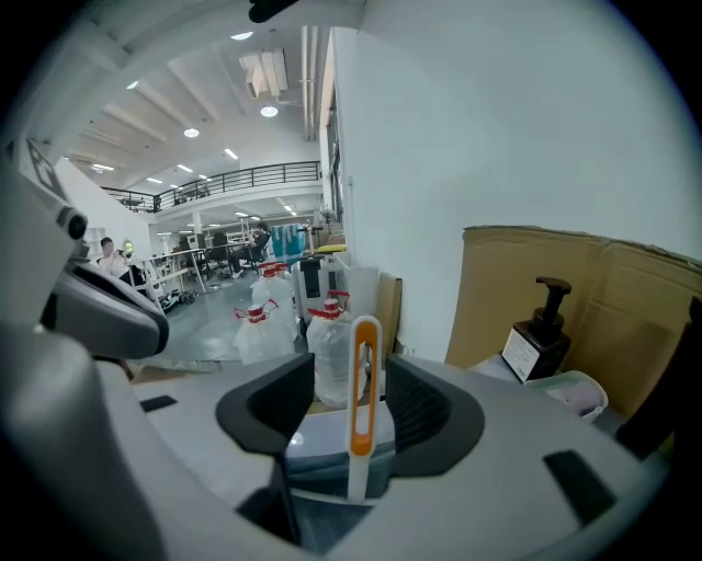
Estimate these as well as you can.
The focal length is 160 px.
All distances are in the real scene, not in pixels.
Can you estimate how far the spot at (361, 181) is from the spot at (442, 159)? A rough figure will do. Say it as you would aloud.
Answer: Eighty-six centimetres.
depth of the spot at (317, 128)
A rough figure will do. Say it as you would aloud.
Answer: Four hundred ten centimetres.
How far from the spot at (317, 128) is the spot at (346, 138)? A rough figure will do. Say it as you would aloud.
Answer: Four hundred thirty-two centimetres.
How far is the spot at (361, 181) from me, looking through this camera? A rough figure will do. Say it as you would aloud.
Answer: One hundred twelve centimetres.
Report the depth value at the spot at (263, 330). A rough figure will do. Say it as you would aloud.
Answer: Sixty-one centimetres.
